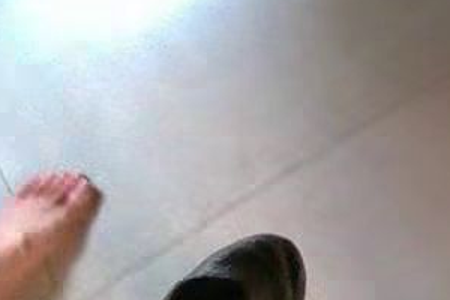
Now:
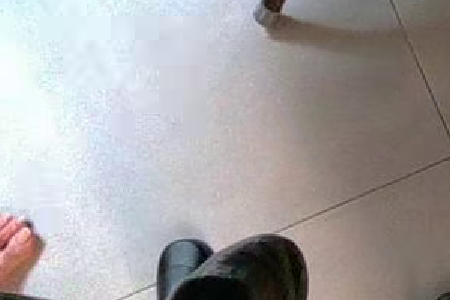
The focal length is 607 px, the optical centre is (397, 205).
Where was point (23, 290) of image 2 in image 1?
[85, 246]
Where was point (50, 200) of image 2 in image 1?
[103, 153]
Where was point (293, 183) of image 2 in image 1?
[340, 96]
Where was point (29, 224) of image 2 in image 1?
[86, 177]
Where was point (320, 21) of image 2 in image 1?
out of view
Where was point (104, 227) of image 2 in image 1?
[159, 170]
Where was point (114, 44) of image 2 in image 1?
out of view
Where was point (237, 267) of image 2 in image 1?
on the gripper
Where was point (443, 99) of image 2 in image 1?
out of view
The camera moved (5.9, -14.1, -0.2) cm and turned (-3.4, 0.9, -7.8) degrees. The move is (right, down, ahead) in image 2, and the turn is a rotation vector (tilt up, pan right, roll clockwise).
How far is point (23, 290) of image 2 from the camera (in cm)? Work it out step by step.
In image 1: (85, 246)
Lens distortion: small
Without the rotation = (85, 246) rotated by (3.4, -0.9, 7.8) degrees = (73, 167)
Parallax in y = 167 − 290 = -123 px
Pixels from centre = 167 − 205 = -38 px
Depth = (focal length × move down − pixels from centre × move ahead) ÷ parallax = (607 × (-14.1) − (-38) × (-0.2)) ÷ (-123) = (-8558.7 − 7.6) ÷ (-123) = -8566.3 ÷ (-123) = 69.6 cm
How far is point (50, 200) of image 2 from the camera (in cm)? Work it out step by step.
In image 1: (103, 153)
Lens distortion: small
Without the rotation = (103, 153) rotated by (3.4, -0.9, 7.8) degrees = (101, 75)
Parallax in y = 75 − 200 = -125 px
Pixels from centre = 75 − 205 = -130 px
Depth = (focal length × move down − pixels from centre × move ahead) ÷ parallax = (607 × (-14.1) − (-130) × (-0.2)) ÷ (-125) = (-8558.7 − 26) ÷ (-125) = -8584.7 ÷ (-125) = 68.7 cm
